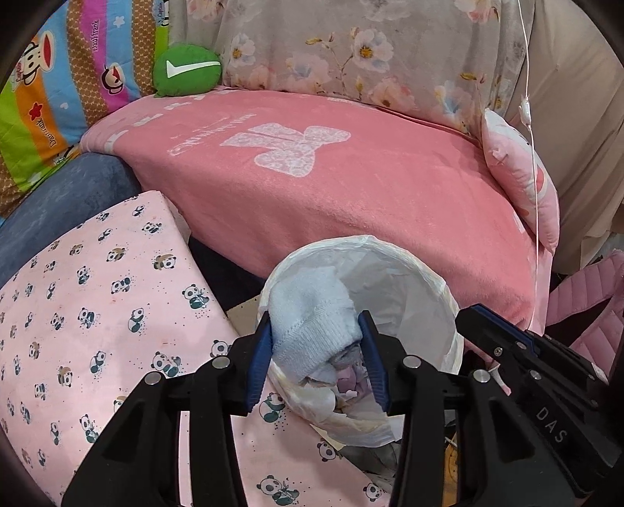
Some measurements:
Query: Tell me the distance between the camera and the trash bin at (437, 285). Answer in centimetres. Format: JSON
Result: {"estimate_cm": 29.2}
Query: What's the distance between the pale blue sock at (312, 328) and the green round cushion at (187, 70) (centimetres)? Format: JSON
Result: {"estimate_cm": 122.9}
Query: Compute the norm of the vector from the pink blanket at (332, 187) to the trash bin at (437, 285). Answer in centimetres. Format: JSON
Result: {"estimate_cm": 21.2}
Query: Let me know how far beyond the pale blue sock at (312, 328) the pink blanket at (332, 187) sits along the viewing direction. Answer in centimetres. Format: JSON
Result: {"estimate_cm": 26.8}
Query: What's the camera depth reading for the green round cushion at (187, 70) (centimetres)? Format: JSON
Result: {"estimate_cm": 72.8}
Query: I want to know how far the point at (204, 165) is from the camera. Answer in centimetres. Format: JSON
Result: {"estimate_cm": 38.3}
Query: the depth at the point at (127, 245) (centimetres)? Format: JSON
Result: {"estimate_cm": 28.5}
